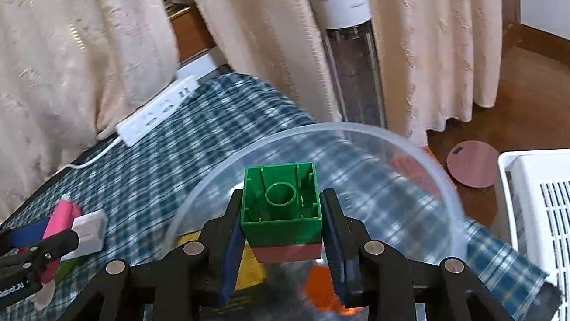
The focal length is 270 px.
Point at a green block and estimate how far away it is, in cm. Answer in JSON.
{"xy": [281, 206], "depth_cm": 9.8}
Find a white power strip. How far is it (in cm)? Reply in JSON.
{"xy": [130, 129], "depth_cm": 44.0}
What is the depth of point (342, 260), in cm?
7.2
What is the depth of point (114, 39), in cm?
36.1
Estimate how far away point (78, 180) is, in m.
0.422
